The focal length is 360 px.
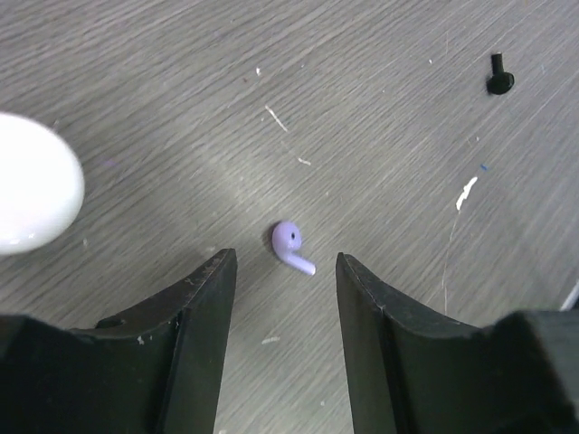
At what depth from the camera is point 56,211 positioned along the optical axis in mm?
129

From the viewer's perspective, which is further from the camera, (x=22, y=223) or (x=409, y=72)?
(x=409, y=72)

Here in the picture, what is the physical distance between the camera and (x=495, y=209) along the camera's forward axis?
262 mm

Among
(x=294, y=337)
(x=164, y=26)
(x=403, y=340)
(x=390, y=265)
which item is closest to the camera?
(x=403, y=340)

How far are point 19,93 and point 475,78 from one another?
0.882 ft

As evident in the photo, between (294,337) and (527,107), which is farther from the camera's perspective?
(527,107)

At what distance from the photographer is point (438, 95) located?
23.4cm

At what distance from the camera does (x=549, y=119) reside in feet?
0.963

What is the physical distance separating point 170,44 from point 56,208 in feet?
0.284

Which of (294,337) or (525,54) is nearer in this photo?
(294,337)

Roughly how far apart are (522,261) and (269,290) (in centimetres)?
21.7

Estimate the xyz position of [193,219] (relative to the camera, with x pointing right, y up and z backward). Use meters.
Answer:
(-0.045, 0.000, -0.164)

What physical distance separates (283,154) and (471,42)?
0.569 ft

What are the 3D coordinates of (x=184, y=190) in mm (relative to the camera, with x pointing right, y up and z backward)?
(-48, 13, -162)

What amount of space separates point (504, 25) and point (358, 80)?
15.2cm

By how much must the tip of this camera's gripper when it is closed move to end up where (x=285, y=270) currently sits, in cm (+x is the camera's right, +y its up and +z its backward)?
(0.0, -1.0, -3.6)

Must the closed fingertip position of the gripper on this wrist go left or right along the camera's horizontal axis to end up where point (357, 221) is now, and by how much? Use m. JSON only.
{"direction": "right", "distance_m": 0.042}

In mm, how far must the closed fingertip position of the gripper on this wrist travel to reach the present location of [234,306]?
43

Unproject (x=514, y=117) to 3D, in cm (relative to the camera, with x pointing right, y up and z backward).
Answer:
(17.4, 7.9, -27.2)

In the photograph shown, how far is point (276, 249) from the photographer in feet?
0.583

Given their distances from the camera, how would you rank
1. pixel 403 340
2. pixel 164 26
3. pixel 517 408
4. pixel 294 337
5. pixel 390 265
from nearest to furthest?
pixel 517 408 < pixel 403 340 < pixel 164 26 < pixel 294 337 < pixel 390 265

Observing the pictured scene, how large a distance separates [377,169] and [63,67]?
0.535ft

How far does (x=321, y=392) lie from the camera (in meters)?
0.196

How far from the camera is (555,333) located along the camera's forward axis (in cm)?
3.4

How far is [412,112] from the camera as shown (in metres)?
0.224

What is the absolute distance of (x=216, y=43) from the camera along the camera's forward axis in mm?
168

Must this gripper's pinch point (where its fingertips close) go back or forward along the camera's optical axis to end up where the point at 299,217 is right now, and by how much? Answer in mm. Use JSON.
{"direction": "forward", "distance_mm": 39}
